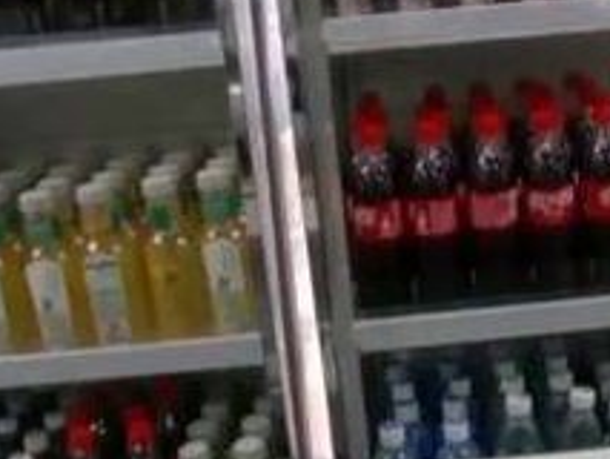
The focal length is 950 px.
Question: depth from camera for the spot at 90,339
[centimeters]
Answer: 122.5

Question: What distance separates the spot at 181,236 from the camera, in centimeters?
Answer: 119.2

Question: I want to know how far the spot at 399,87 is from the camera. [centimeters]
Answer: 142.2

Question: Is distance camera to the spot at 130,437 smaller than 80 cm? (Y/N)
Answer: N

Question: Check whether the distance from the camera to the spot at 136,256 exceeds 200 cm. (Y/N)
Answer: N

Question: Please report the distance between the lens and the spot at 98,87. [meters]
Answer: 1.485

